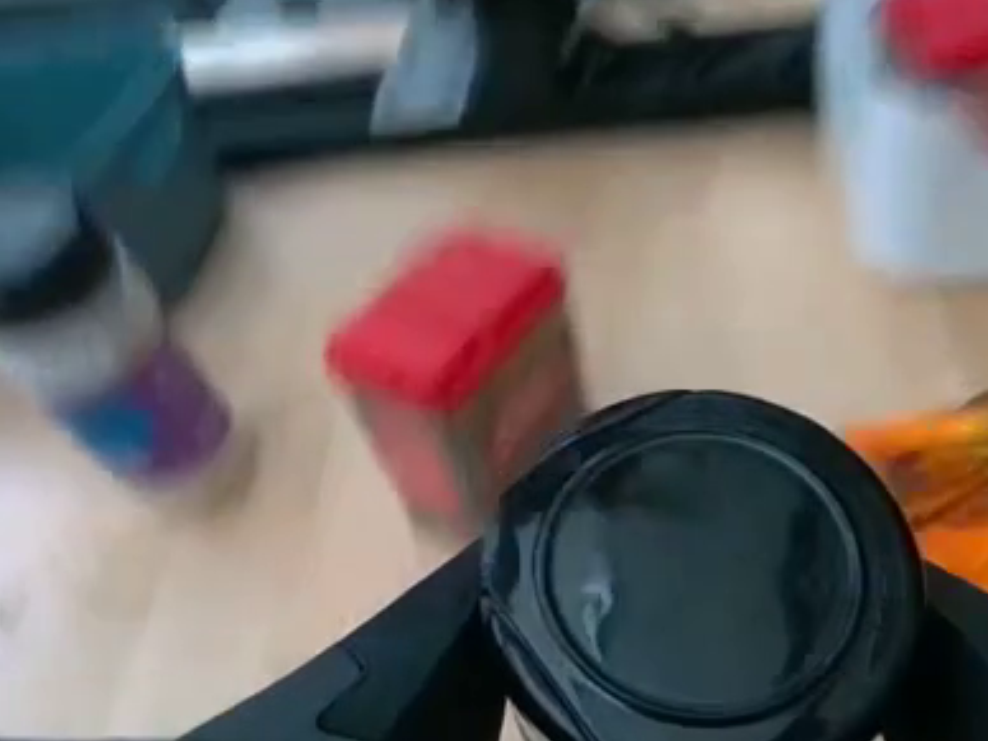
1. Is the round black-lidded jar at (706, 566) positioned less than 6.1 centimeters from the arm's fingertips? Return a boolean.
true
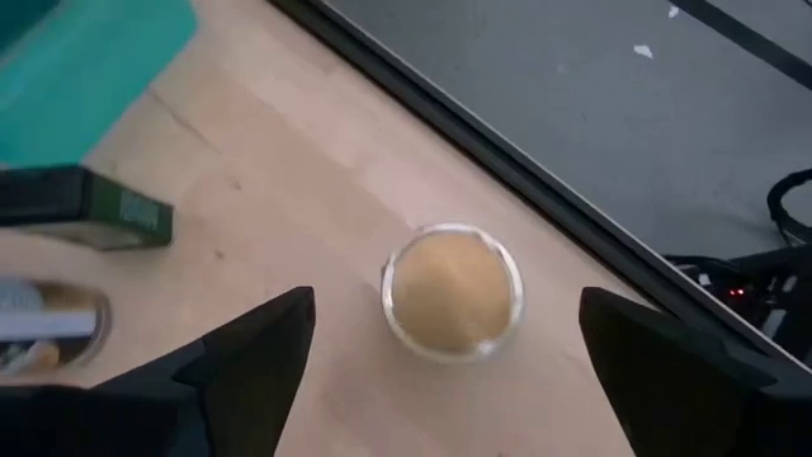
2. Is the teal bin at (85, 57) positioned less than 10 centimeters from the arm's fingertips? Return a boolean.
false
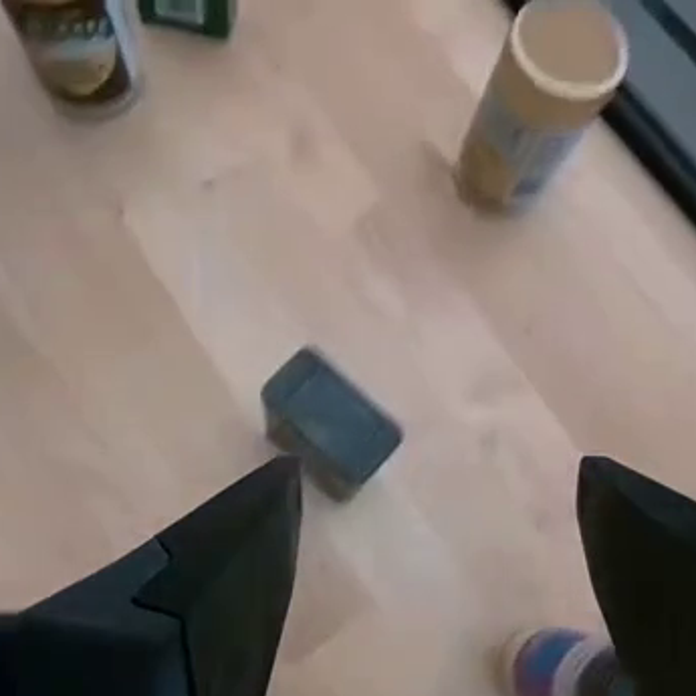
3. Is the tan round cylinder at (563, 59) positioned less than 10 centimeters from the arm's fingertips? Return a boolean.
false
